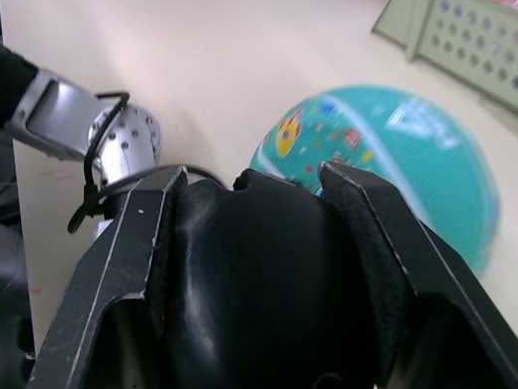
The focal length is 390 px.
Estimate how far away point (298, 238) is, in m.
0.073
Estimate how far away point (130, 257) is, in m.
0.064
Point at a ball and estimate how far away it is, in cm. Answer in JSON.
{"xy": [388, 133], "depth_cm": 22.9}
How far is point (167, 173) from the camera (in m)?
0.091
